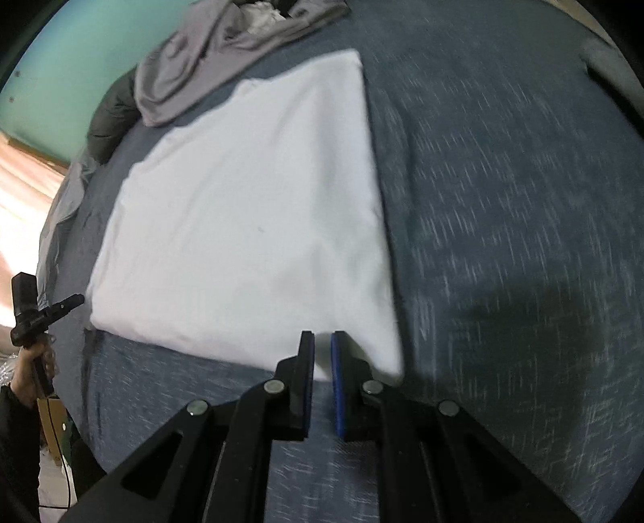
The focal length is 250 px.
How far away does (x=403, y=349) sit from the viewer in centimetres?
8.8

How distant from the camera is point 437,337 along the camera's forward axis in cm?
8.4

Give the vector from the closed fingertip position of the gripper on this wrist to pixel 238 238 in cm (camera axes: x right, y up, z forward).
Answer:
(-4.8, 5.8, 0.3)

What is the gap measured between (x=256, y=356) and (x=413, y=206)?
0.101 meters

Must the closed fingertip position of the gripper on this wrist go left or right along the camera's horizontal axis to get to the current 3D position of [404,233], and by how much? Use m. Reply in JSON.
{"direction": "right", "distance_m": 0.035}

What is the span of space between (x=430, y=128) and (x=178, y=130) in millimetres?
319

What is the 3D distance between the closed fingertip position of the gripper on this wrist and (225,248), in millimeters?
77

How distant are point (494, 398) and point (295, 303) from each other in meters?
0.092

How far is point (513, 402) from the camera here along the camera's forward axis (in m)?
0.062

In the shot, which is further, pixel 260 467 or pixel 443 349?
pixel 443 349

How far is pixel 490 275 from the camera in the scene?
0.265 feet

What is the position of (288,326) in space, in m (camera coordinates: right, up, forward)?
(-0.014, -0.022, 0.106)

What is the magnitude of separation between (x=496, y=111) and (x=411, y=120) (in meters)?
0.058

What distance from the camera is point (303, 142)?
0.454ft

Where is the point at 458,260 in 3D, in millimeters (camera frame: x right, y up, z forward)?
(55, 6, 89)

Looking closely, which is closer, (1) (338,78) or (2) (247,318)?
(2) (247,318)

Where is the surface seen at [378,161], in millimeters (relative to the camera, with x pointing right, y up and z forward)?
(30, 61, 120)

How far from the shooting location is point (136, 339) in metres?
0.167

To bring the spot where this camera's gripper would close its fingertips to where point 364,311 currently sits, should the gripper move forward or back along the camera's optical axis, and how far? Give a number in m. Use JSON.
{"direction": "back", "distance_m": 0.035}

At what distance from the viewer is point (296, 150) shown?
13.8 centimetres

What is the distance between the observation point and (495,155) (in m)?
0.091

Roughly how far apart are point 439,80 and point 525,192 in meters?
0.110

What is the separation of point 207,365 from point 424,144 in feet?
0.558

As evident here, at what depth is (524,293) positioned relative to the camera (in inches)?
2.83

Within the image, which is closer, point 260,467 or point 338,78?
point 260,467

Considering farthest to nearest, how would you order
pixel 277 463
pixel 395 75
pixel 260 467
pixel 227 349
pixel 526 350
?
pixel 395 75, pixel 227 349, pixel 277 463, pixel 526 350, pixel 260 467

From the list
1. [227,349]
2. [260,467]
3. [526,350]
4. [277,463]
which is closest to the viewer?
[260,467]
